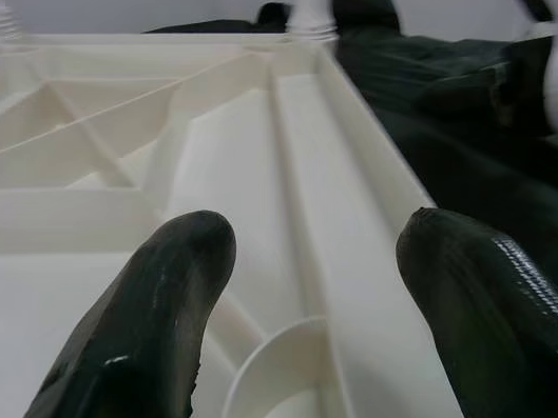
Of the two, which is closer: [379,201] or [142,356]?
[142,356]

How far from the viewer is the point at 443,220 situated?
0.086 m

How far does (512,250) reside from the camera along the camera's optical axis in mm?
70

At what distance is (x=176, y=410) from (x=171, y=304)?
0.051ft

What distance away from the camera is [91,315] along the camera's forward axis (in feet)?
0.206

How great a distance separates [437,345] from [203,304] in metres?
0.046

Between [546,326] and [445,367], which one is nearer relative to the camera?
[546,326]

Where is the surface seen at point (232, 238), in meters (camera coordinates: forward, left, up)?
(0.102, 0.011, -0.007)

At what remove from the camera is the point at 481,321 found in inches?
2.60

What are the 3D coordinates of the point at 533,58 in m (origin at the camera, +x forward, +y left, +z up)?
(0.260, -0.155, 0.092)

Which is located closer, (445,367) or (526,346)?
(526,346)

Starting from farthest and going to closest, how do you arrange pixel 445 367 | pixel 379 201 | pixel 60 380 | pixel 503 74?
pixel 503 74 > pixel 379 201 > pixel 445 367 > pixel 60 380

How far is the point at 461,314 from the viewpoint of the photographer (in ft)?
0.235

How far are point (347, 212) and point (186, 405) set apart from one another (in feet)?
0.426

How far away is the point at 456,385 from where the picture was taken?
0.074m

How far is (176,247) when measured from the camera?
0.259 feet

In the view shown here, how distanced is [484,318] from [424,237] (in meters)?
0.026

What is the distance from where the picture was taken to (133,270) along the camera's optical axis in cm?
7.1

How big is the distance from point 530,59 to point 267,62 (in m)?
0.191

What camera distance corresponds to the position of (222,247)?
0.094m

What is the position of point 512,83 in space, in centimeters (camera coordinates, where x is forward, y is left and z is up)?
(27.0, -14.8, 8.0)

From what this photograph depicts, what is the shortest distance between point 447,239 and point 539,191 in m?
0.230

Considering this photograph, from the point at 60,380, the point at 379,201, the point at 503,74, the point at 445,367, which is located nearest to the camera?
the point at 60,380
